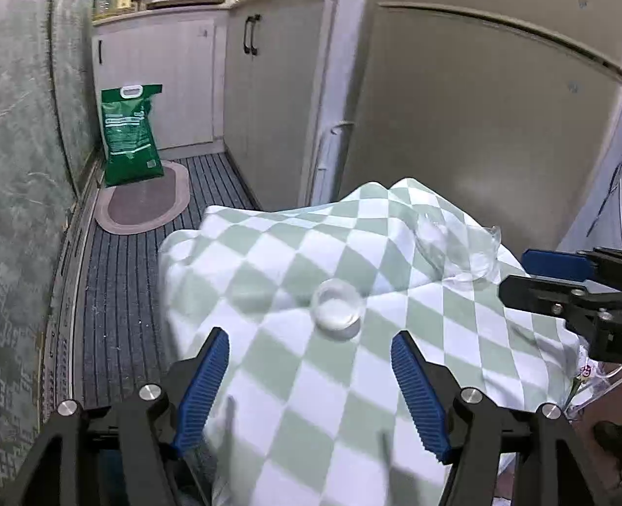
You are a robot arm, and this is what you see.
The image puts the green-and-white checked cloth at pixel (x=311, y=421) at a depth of 5 in.
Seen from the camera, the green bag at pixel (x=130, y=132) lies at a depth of 39 in.
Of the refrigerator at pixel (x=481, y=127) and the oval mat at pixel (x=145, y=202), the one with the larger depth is the oval mat.
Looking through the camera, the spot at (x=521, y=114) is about 9 in away.
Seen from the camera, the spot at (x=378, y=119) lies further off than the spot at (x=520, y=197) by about 8 in.
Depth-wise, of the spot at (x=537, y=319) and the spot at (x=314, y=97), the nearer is the spot at (x=537, y=319).
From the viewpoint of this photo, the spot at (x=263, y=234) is 8 in away.
